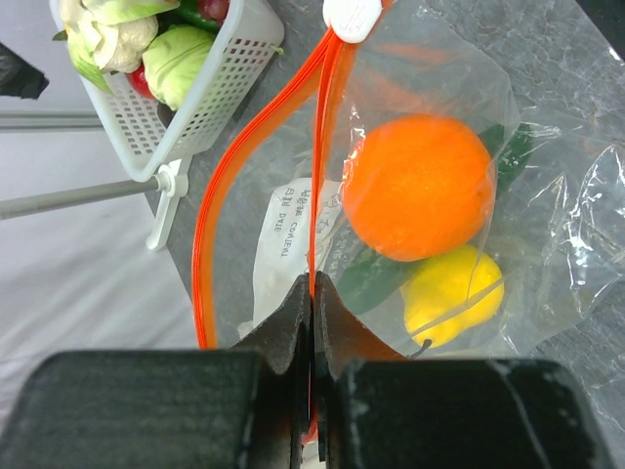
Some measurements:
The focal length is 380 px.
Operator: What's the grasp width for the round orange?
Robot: 8.3 centimetres.
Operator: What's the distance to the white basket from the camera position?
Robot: 34.9 centimetres.
